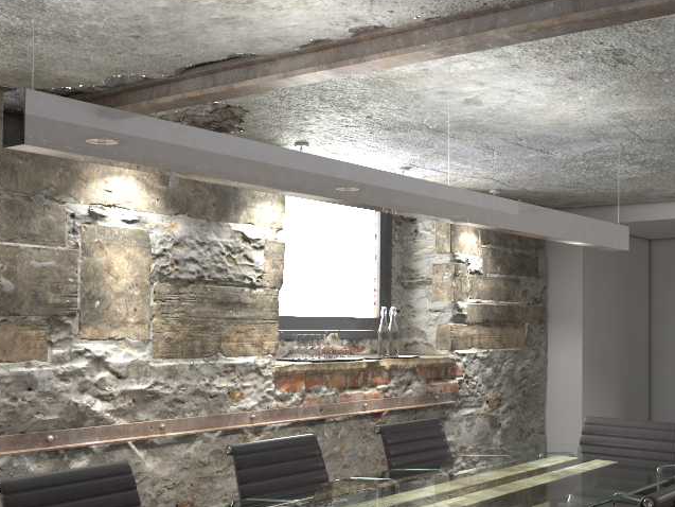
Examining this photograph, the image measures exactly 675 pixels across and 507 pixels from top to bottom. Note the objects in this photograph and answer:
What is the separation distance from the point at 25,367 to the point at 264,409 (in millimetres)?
1347

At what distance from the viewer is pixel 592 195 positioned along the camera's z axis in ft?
20.7

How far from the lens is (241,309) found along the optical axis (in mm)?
4504

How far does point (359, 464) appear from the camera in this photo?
17.0 ft

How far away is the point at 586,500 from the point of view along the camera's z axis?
3.03 m

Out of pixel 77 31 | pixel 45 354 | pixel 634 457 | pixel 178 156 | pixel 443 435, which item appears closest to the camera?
pixel 178 156

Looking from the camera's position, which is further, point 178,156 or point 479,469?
point 479,469

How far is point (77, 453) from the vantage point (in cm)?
375

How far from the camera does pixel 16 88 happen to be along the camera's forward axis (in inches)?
142

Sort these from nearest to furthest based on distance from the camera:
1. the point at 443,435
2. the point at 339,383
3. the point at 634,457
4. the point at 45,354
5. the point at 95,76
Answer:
the point at 95,76
the point at 45,354
the point at 634,457
the point at 443,435
the point at 339,383

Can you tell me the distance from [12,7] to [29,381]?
150cm

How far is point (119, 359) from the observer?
3.92 m

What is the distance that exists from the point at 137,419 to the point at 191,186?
1.07m

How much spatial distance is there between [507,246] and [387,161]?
1.80 m

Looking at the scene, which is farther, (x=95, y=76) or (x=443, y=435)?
(x=443, y=435)

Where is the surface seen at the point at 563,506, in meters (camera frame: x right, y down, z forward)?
(0.71, 0.80, 2.92)

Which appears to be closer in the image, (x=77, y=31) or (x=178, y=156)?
(x=178, y=156)

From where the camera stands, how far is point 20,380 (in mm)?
3553

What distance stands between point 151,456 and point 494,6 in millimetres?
2471

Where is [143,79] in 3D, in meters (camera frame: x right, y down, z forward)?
(-0.71, -0.64, 3.49)

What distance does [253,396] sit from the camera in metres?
4.53

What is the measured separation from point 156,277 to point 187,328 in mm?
284

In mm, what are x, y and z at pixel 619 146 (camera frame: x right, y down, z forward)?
(1373, -518, 4571)
